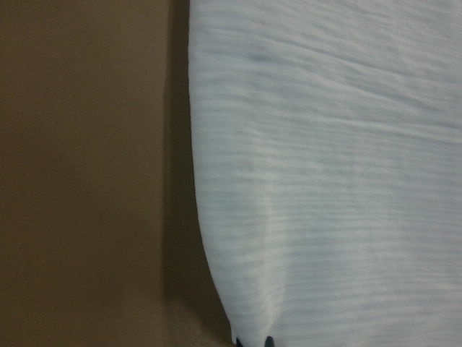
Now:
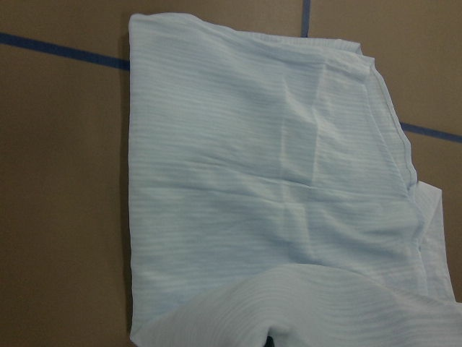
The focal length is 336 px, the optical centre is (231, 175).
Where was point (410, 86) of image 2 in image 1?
out of view
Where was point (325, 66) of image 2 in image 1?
out of view
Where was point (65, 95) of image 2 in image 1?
out of view
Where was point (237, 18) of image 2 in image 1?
out of view
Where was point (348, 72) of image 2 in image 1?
out of view
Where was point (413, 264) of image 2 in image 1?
out of view
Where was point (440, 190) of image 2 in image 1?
out of view
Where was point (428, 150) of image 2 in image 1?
out of view
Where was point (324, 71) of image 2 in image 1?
out of view
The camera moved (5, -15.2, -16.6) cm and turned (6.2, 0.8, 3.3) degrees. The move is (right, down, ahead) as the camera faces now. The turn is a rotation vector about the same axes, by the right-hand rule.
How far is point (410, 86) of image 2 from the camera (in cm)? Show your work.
In image 1: out of view, so can't triangulate
Depth by eye ≈ 43.7 cm
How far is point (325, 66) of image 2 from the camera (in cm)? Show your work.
In image 1: out of view, so can't triangulate
Depth by eye ≈ 39.8 cm
